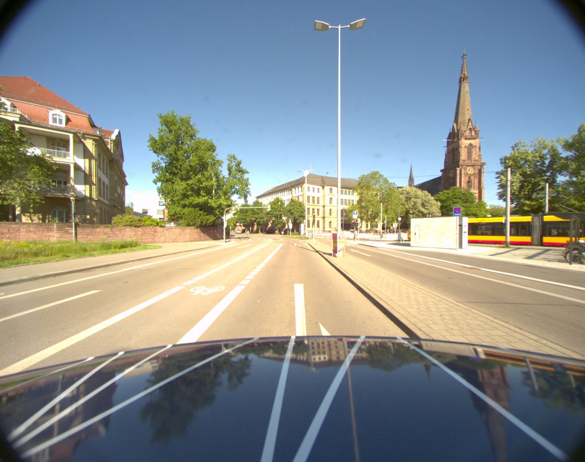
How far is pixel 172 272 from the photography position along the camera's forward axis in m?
9.06

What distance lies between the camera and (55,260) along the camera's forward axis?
430 inches

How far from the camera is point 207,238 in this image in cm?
3372

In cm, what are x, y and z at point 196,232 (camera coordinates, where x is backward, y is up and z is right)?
(-3126, 6, -1484)

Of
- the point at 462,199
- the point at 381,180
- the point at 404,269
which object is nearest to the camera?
the point at 404,269

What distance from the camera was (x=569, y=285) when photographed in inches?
256

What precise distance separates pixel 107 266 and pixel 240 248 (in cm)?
1115

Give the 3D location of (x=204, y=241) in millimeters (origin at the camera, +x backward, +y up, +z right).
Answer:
(-32958, -1247, -14336)

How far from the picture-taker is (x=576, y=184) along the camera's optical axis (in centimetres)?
3451

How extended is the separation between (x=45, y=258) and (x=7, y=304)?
899 centimetres

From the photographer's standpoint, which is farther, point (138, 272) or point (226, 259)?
point (226, 259)

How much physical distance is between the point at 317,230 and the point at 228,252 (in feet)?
195

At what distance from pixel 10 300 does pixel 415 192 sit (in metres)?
76.8

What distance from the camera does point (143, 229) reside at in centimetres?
2447

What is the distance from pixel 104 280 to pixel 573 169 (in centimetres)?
6143

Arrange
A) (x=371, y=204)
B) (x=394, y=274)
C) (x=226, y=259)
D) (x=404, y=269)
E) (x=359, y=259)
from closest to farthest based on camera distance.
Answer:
1. (x=394, y=274)
2. (x=404, y=269)
3. (x=359, y=259)
4. (x=226, y=259)
5. (x=371, y=204)

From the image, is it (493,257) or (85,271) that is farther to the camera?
(493,257)

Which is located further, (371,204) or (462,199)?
(462,199)

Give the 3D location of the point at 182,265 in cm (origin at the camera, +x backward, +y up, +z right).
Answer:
(-1092, -171, -589)

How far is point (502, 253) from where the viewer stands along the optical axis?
15814mm

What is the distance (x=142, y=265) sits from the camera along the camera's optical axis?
1123 cm

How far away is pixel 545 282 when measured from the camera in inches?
271

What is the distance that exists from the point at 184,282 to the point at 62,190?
34.6 meters
